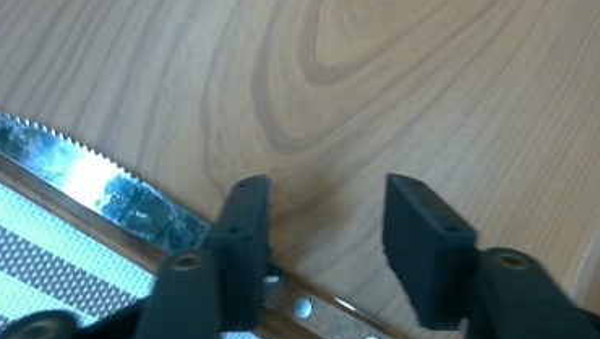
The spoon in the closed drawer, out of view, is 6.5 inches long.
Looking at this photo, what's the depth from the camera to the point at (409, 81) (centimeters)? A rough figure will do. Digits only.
13
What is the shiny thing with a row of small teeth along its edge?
It is a serrated metal blade, like that of a bread knife or a saw.
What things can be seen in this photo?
Dark gripper jaws, a serrated blade, a riveted brown strip, pale green and grey woven material, a wood-grain surface
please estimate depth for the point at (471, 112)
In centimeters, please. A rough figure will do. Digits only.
14
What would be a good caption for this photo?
A robot gripper hovers over a wood-grain surface beside a shiny serrated blade and a patterned woven material.
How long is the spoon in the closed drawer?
The spoon in the closed drawer is 6.5 inches long.
